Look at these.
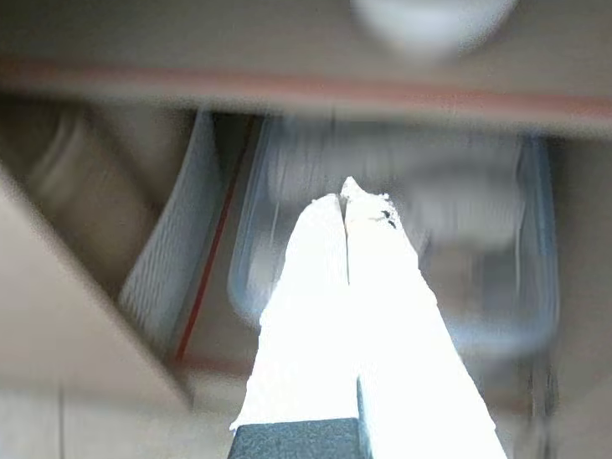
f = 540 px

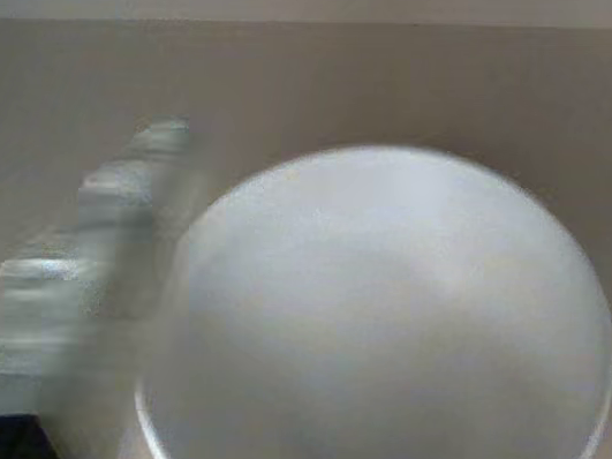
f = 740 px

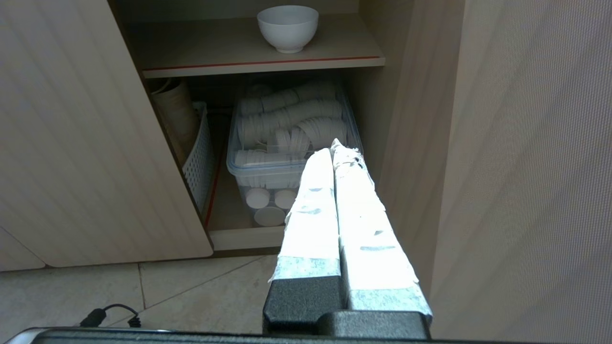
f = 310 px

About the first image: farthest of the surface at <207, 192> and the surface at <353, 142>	The surface at <207, 192>
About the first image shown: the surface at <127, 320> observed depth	18.3 in
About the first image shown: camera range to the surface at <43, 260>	14.5 in
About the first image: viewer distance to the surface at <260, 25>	15.9 in
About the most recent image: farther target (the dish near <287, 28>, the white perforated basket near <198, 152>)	The white perforated basket
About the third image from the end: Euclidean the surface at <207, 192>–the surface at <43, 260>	15.3 in
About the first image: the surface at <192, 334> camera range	28.9 in
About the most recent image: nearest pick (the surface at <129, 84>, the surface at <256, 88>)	The surface at <129, 84>
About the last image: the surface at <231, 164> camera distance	26.2 in
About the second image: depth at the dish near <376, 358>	8.9 in
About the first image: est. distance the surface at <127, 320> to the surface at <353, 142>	12.5 in
